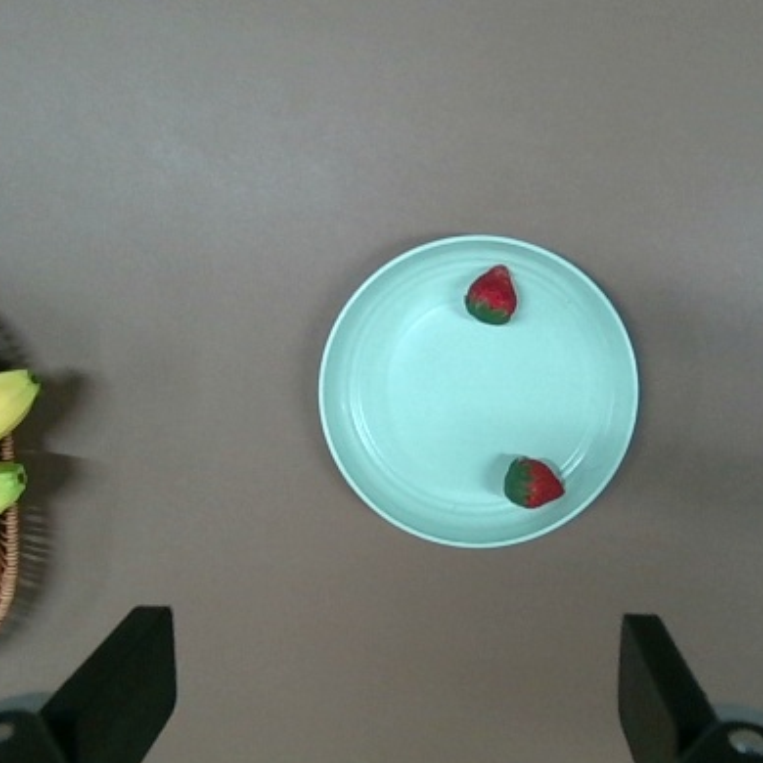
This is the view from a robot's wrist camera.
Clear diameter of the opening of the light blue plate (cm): 18.9 cm
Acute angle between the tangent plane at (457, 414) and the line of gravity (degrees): 89 deg
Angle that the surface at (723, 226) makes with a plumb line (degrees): 90 deg
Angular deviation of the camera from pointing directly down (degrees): 12 deg
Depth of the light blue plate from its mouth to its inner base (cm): 2.0 cm
